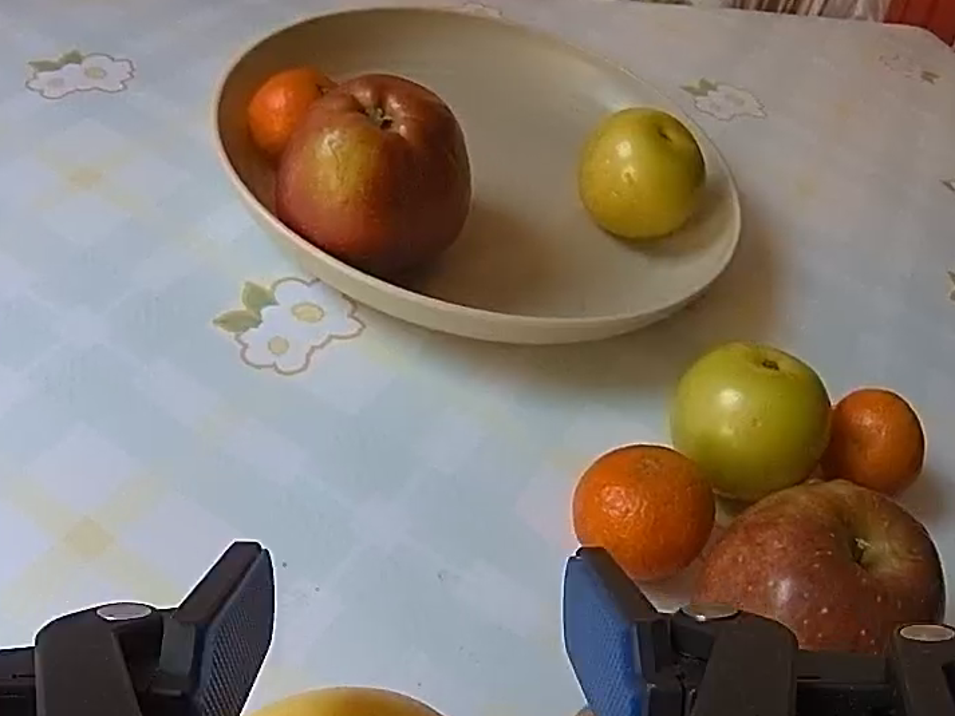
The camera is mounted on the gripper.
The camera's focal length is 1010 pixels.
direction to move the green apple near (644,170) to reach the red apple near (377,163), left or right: left
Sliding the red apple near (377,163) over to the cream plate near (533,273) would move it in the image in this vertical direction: down.
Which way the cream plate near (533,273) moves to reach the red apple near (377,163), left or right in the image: left.
